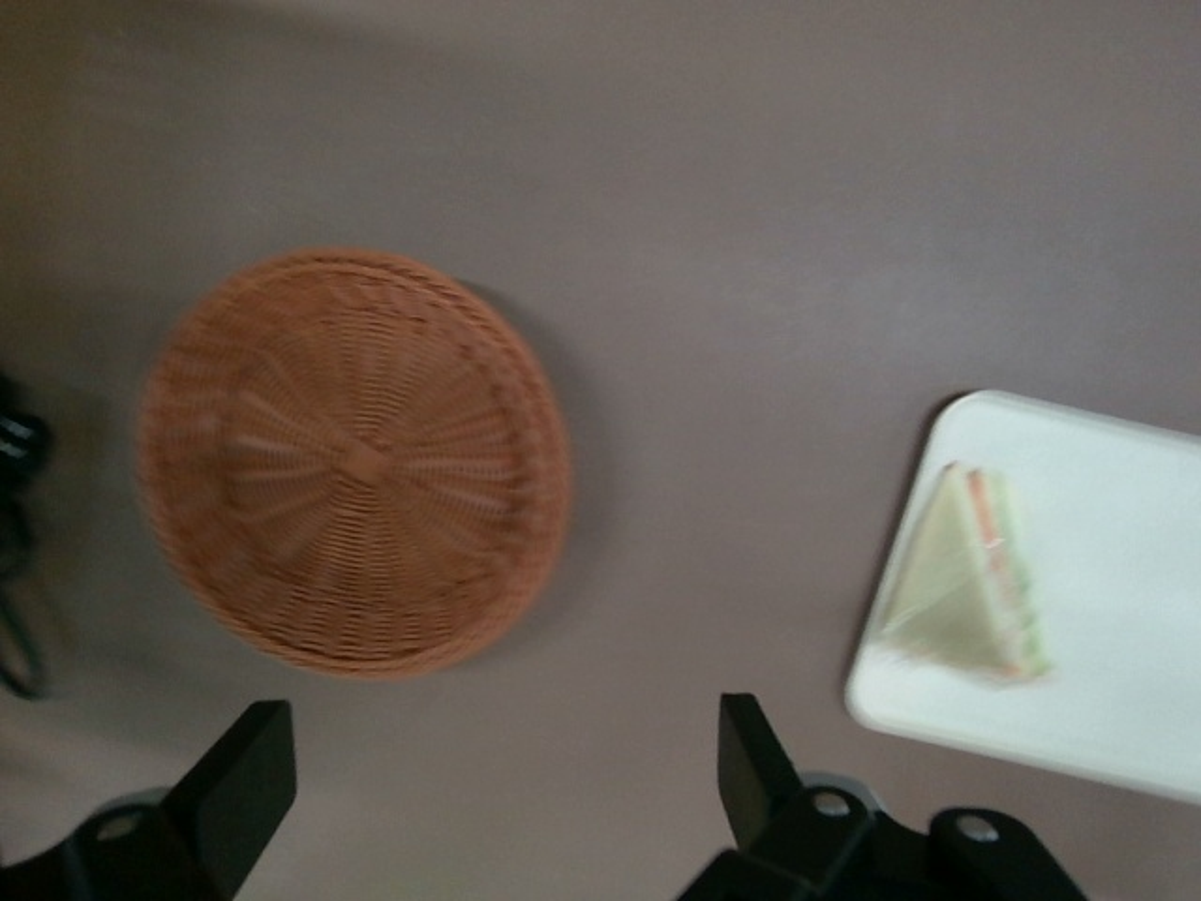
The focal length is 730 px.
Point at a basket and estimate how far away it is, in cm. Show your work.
Position in the image: (357, 473)
Edge pixels: (139, 463), (567, 463)
Apparent size = 567 − 139 = 428 px
Actual size ≈ 28.7 cm
Distance from the camera = focal length × actual size / apparent size = 730 × 28.7 / 428 = 49.0 cm
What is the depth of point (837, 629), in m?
0.55
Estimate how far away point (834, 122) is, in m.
0.48
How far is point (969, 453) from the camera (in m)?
0.52
